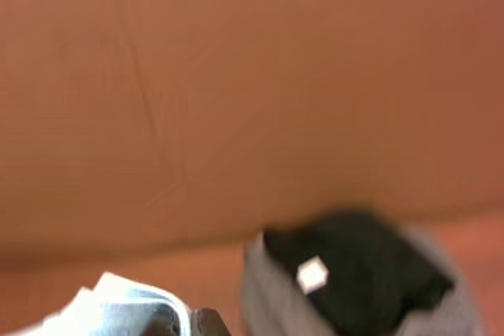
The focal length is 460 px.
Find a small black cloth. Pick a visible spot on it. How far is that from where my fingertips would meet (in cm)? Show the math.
Where the fingertips would meet: pixel (182, 332), depth ≈ 9.5 cm
Small black cloth: pixel (385, 284), depth ≈ 58.9 cm
Ahead = object depth − fingertip depth = 58.9 − 9.5 = 49.4 cm
Right of the fingertips ≈ 25.8 cm
Down from the fingertips ≈ 12.0 cm
Straight-line distance = √(ahead² + right² + down²) = √(49.4² + 25.8² + 12.0²) = 57.0 cm
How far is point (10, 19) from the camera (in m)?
0.563
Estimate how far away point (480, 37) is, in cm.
60.0
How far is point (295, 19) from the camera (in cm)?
57.8
